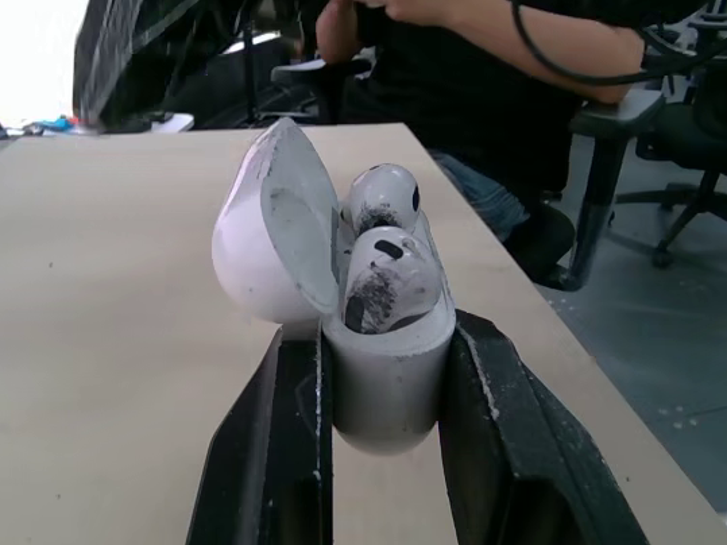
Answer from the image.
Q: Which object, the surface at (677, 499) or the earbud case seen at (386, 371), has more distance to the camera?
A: surface at (677, 499)
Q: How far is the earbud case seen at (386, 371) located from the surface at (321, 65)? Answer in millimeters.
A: 1009
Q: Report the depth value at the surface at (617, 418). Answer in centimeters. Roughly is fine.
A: 21
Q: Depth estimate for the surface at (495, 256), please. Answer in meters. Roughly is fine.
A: 0.32
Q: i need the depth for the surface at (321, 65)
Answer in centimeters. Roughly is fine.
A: 100
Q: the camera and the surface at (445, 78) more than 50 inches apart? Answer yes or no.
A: no
